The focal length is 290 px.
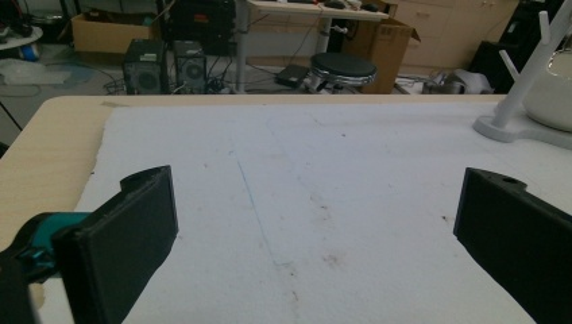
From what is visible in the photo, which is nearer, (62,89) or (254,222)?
(254,222)

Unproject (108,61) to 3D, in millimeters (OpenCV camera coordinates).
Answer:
(-1358, -769, 2223)

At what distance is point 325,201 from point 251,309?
0.393 ft

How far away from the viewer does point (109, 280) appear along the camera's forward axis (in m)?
0.057

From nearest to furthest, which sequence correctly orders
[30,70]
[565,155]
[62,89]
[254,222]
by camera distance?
[254,222]
[565,155]
[62,89]
[30,70]

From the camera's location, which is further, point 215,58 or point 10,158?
point 215,58

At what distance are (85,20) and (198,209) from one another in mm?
2603

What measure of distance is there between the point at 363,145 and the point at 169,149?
22.5cm

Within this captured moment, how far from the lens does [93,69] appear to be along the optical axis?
2.058m

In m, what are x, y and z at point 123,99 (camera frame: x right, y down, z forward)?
(-0.234, -0.090, 0.418)

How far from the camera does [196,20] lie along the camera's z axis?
2287 mm

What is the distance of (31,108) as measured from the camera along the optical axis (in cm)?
154.2

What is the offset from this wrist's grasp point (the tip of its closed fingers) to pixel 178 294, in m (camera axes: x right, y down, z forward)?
(-0.075, 0.074, 0.065)

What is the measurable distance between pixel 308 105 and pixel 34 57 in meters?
2.518

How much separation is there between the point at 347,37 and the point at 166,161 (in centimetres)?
261.8

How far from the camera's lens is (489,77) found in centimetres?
245.1

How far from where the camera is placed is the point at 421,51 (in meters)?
2.870

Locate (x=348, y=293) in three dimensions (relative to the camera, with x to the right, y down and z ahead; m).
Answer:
(0.042, 0.088, 0.195)

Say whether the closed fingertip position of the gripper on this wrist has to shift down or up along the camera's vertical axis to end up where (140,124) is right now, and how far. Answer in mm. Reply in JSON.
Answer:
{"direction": "up", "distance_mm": 50}

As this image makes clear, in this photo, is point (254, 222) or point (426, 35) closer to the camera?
point (254, 222)

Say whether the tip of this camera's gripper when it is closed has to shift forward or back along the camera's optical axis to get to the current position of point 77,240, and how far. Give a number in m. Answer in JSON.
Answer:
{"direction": "back", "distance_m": 0.063}

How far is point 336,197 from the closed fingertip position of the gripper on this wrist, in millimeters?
168

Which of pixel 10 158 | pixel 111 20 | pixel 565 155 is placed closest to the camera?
pixel 10 158

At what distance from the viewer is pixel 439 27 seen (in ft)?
9.075

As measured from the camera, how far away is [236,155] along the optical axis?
0.306 m

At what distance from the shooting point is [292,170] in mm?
300

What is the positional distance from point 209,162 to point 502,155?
15.03 inches
